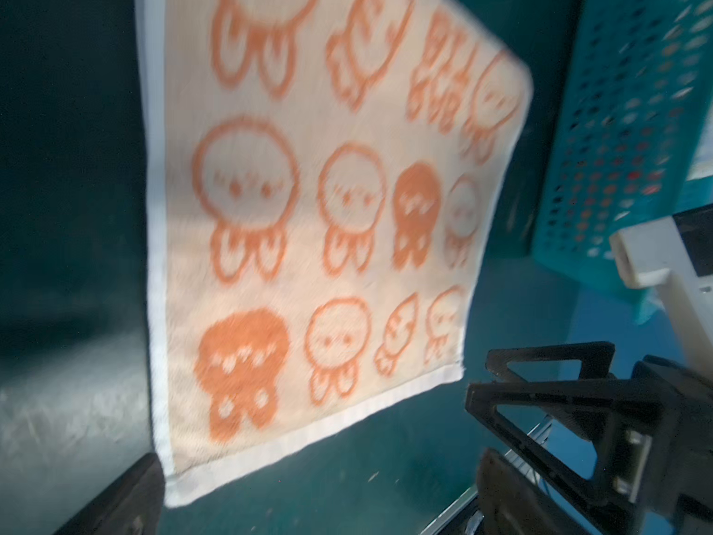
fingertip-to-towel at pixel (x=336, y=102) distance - 0.14 m
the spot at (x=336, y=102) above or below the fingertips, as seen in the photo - above
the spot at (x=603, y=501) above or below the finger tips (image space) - below
